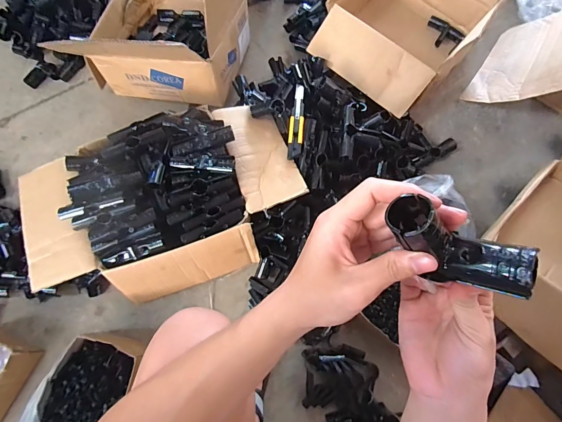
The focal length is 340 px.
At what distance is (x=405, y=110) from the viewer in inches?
32.84

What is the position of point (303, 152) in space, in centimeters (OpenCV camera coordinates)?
(5.0, -13.2, 76.1)

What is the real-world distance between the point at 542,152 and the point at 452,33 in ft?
1.377

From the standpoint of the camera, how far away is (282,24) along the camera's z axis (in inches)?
41.22

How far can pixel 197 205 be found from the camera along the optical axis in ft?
2.271

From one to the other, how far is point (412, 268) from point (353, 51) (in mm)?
775

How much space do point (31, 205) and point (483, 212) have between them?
3.362 ft

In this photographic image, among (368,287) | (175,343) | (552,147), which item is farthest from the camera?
(552,147)

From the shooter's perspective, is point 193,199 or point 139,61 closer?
point 193,199

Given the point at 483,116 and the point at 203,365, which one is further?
the point at 483,116

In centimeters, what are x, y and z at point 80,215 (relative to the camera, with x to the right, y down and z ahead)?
(-38.5, 0.9, 65.9)

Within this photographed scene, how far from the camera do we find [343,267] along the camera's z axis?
0.830 feet

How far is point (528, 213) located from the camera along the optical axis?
760 millimetres

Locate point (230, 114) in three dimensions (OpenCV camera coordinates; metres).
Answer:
(-0.115, -0.219, 0.772)

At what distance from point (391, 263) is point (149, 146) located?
0.620 m

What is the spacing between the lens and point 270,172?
742mm

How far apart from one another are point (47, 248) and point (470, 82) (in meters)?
1.146

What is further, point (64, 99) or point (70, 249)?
point (64, 99)

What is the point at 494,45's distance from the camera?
101.6 centimetres

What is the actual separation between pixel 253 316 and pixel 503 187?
2.779 ft

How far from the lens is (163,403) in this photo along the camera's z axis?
0.279 m

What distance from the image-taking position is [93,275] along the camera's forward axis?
781mm

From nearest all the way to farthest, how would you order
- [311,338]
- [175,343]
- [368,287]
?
[368,287] < [175,343] < [311,338]
